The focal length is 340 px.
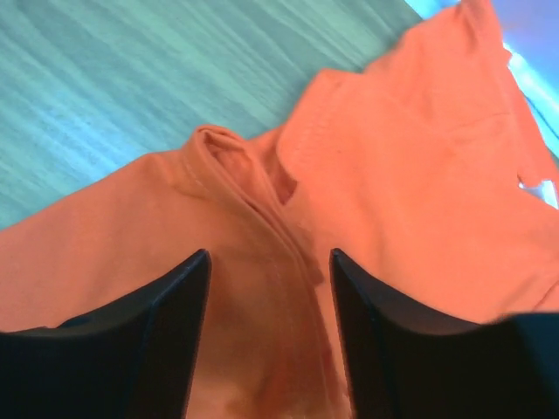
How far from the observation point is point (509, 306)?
0.194 metres

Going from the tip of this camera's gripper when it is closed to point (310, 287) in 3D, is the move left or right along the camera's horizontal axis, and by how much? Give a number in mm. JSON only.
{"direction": "right", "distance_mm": 19}

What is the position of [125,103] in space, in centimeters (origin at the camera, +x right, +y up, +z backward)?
(-7.4, 5.1, -16.2)

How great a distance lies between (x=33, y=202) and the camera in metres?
0.153

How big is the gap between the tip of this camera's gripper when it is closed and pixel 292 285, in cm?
1.7

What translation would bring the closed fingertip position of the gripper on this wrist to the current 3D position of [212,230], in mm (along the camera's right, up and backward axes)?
(-24, 11, -1)

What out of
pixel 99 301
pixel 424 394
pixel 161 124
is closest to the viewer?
pixel 424 394

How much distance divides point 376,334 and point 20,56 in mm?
186

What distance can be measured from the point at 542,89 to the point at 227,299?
0.230m

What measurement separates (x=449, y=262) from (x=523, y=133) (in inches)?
3.60

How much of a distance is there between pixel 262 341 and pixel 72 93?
0.471 ft

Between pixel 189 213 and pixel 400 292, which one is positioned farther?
pixel 189 213

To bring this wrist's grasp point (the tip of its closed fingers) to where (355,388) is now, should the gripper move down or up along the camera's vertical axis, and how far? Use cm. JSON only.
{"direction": "down", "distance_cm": 3.3}

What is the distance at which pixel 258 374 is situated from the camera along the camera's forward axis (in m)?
0.154

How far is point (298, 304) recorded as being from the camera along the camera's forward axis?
6.00 inches

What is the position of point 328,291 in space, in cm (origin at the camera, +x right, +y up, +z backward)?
(2.2, -3.7, -15.8)

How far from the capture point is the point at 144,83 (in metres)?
0.164

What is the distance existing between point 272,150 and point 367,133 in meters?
0.048

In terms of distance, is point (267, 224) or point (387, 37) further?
point (387, 37)

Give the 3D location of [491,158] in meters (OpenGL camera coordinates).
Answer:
(0.120, 0.030, -0.194)

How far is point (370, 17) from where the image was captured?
189 millimetres

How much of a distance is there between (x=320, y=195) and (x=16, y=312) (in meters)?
0.138

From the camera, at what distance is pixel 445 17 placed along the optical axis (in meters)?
0.189

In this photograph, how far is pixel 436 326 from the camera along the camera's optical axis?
66mm

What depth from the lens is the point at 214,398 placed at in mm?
152

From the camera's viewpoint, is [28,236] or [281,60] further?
[281,60]

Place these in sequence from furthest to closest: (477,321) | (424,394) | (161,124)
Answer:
1. (477,321)
2. (161,124)
3. (424,394)
